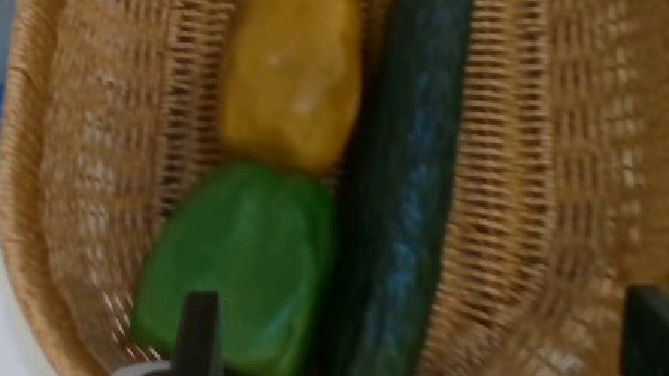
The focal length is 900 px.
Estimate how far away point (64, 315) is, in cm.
33.3
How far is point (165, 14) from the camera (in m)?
0.424
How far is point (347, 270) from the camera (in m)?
0.349
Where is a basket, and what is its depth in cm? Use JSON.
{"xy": [592, 181], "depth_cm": 37.5}
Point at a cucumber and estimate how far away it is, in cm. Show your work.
Pixel: (399, 182)
Edges: (361, 117), (457, 131)
Size in the image = √((457 − 361)² + (131 − 117)²) = 97 px
Real size ≈ 3.9 cm
Depth = focal length × real size / size in the image = 900 × 3.9 / 97 = 36.2 cm
